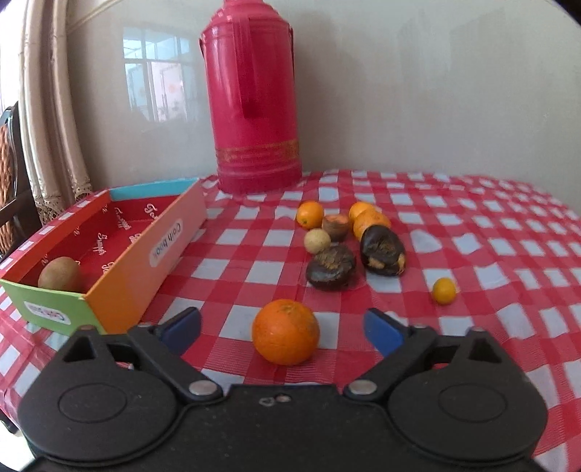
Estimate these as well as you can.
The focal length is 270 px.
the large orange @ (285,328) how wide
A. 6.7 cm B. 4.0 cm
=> B
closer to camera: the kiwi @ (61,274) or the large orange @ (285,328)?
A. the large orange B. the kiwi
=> A
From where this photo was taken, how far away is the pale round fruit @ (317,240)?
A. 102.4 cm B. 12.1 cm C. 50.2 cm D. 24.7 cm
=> D
